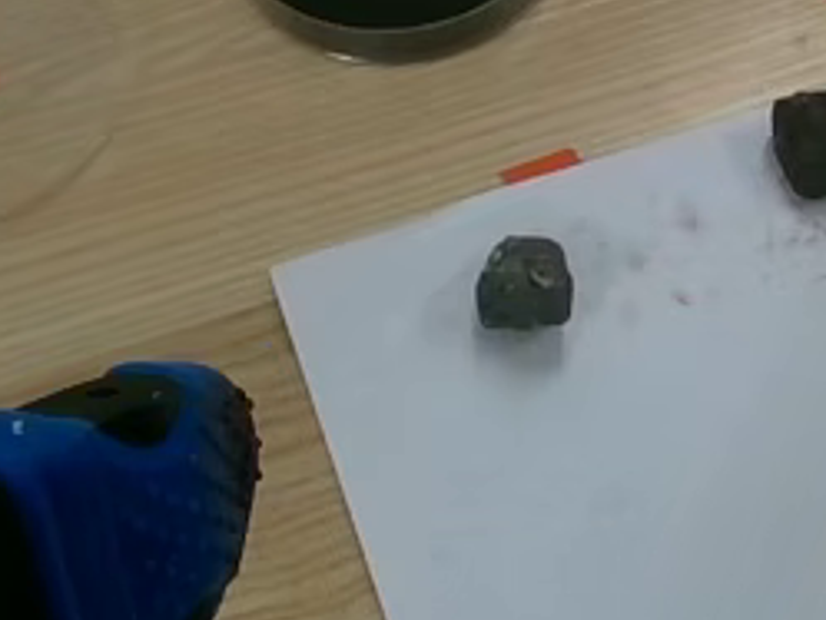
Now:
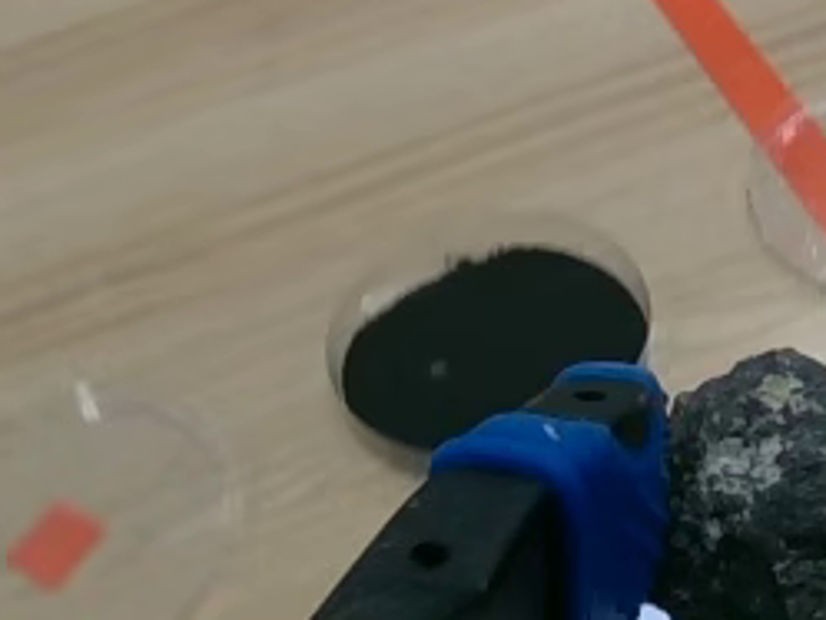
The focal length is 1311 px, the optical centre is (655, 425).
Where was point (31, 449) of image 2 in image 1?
out of view
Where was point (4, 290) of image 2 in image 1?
out of view
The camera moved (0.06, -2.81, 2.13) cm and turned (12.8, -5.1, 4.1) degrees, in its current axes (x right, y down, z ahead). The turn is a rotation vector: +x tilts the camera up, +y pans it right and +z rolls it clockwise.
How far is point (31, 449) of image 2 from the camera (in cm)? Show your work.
Same point in image 1: out of view, so can't triangulate
Estimated depth ≈ 35.5 cm
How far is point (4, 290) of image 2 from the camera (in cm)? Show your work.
Same point in image 1: out of view, so can't triangulate
Estimated depth ≈ 39.5 cm
